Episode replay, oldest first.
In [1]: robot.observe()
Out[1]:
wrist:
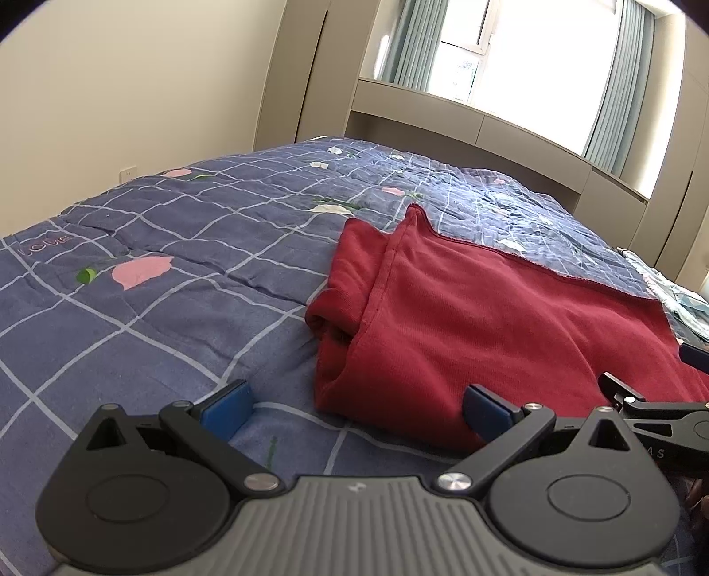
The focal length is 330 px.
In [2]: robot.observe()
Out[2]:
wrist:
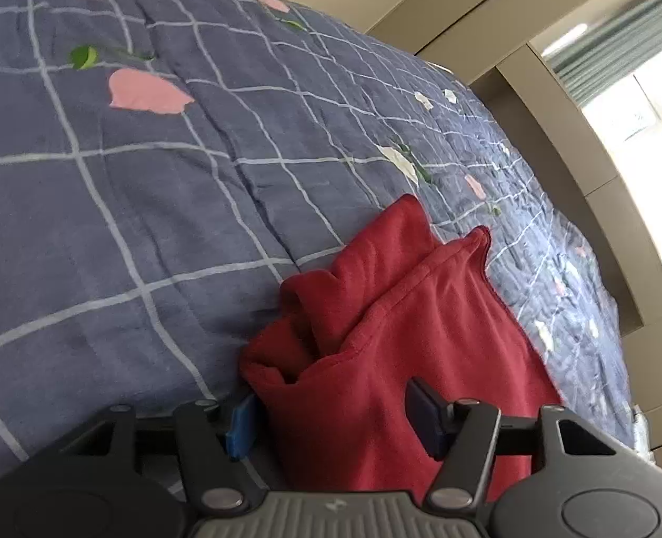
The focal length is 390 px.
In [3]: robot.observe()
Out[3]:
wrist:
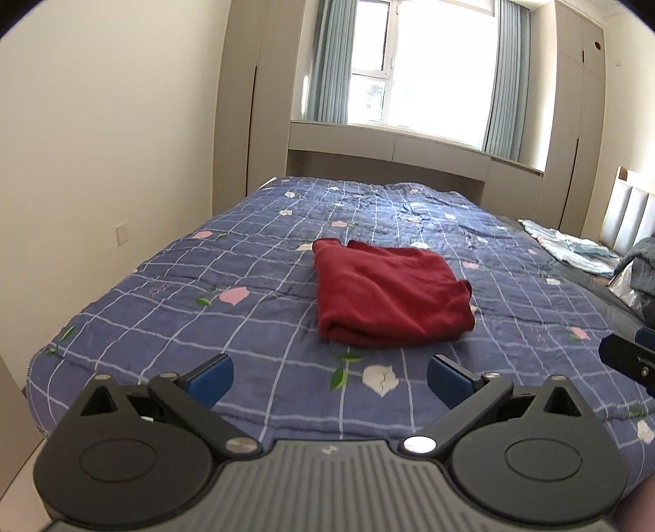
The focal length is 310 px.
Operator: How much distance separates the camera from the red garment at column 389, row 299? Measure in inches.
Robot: 15.4 in, roughly.
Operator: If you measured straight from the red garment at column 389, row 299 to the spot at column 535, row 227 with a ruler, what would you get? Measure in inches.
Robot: 49.7 in
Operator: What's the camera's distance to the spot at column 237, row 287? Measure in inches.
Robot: The depth is 17.5 in.
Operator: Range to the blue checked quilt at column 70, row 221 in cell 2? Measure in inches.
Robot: 4.6 in, roughly.
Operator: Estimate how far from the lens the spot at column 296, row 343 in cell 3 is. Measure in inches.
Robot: The camera is 13.5 in from the spot at column 296, row 343 in cell 3.
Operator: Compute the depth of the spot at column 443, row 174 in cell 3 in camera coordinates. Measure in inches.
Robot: It's roughly 75.6 in from the lens.
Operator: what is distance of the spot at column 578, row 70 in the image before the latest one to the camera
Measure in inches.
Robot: The depth is 60.2 in.
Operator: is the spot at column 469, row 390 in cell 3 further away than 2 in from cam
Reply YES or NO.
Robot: YES
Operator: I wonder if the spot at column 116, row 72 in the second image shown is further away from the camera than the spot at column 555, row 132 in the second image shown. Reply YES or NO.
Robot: NO
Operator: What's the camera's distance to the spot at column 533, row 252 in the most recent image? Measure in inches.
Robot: Looks like 30.6 in.
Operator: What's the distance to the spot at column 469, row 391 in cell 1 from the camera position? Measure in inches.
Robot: Looks like 5.3 in.
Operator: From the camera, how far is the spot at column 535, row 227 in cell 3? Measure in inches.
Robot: The depth is 47.7 in.
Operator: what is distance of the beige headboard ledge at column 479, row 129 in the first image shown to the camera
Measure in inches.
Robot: Depth: 57.0 in.
